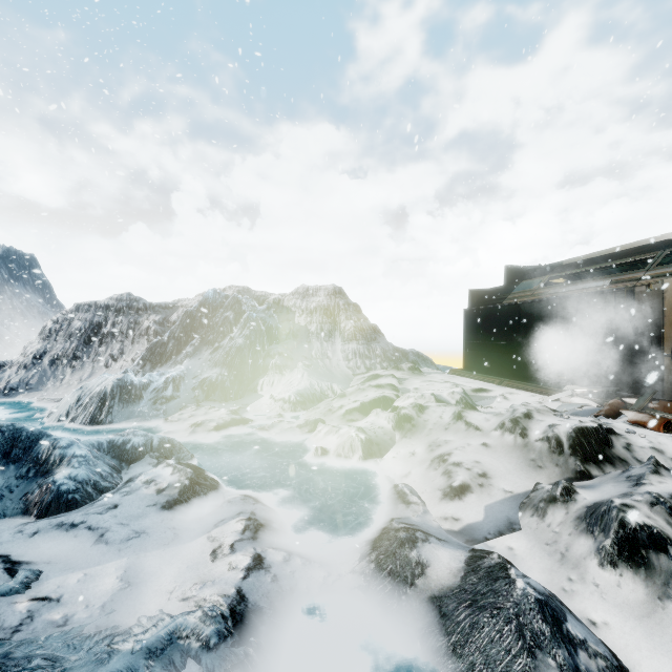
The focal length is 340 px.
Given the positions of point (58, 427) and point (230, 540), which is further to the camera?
point (58, 427)

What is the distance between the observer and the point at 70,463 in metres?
5.80

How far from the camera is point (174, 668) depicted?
274cm

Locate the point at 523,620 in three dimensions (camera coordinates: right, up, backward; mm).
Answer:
(1493, -2262, -2676)

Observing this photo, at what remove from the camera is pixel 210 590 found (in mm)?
3492

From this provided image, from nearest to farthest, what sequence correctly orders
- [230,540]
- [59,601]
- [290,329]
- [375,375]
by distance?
[59,601]
[230,540]
[375,375]
[290,329]

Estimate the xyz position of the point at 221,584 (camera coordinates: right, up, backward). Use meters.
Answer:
(-1.22, -2.64, -3.57)

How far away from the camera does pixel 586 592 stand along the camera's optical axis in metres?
3.37

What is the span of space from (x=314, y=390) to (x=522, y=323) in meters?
7.80

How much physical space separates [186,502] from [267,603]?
260 cm

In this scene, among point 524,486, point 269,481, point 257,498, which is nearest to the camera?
point 524,486

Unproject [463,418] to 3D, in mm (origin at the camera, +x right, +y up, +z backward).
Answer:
(2707, -1749, -7129)

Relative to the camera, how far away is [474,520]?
468cm

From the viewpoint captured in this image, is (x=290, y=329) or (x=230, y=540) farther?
(x=290, y=329)

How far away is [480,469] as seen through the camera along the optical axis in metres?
5.51

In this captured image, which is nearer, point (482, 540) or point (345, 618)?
point (345, 618)

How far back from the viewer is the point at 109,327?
18609mm

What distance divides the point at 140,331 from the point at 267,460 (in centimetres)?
1449

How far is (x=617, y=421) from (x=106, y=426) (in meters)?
13.1

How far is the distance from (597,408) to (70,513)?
32.7 feet

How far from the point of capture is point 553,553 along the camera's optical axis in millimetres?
3891

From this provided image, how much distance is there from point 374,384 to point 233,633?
866 centimetres

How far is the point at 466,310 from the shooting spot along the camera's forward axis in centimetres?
1495
